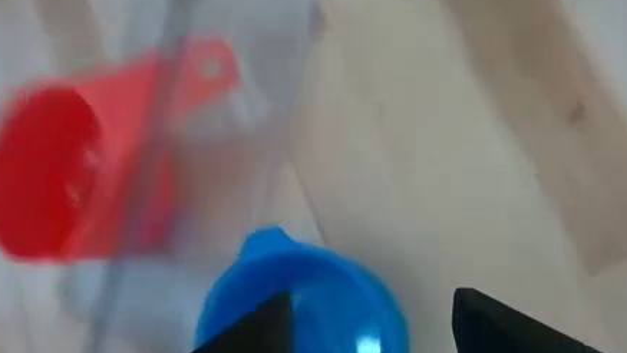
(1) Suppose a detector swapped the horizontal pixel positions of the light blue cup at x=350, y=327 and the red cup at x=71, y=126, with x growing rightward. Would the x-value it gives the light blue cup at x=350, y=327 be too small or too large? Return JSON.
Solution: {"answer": "too small"}
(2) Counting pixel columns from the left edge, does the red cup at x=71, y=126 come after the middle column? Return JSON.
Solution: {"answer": "no"}
